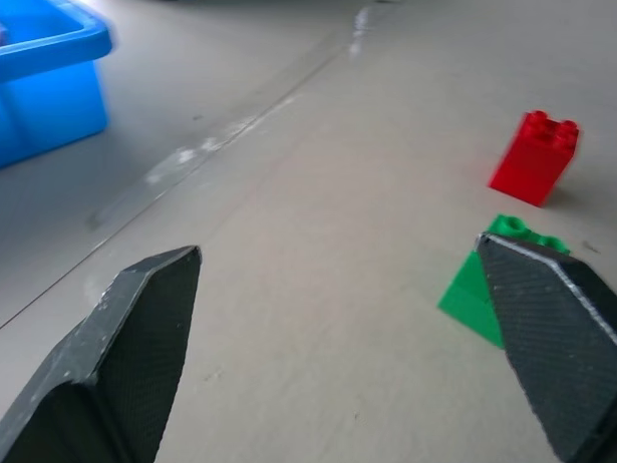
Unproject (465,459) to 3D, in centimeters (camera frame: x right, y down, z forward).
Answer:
(5.1, 7.5, 12.8)

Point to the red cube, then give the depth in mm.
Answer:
(534, 159), 212 mm

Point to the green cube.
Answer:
(474, 295)

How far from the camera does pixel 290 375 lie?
14.6 centimetres

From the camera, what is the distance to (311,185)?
8.75 inches

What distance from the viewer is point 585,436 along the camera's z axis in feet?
0.206

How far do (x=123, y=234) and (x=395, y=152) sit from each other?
0.163 meters

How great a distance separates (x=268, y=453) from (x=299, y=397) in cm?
2.1

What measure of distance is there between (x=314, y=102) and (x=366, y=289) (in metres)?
0.161

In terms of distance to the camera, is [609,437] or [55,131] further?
[55,131]

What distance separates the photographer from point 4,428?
51 millimetres

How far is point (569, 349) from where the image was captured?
67mm

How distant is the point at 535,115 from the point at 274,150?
0.486ft

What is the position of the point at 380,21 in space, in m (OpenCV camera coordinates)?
(0.072, -0.210, 0.394)

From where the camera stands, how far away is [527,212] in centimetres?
21.7

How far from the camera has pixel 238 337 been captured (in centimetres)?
15.4

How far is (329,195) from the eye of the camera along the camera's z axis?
0.218 metres

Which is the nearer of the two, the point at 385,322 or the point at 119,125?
the point at 385,322

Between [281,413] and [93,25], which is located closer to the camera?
[281,413]
